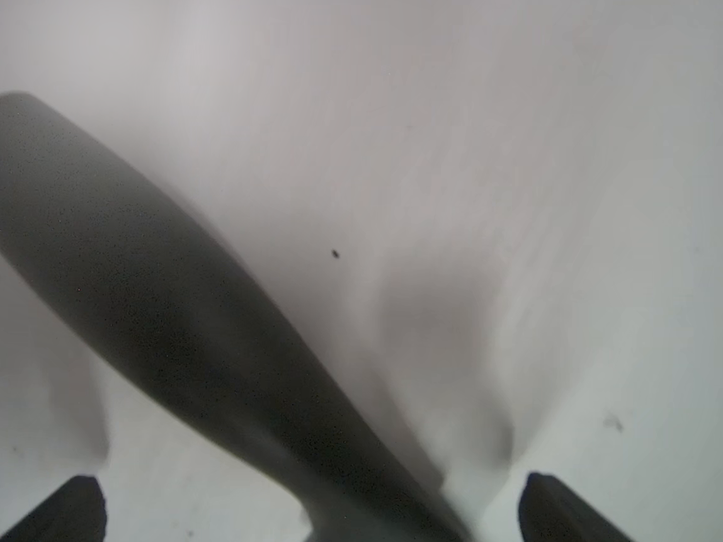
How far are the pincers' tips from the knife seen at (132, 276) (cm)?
6.1 cm
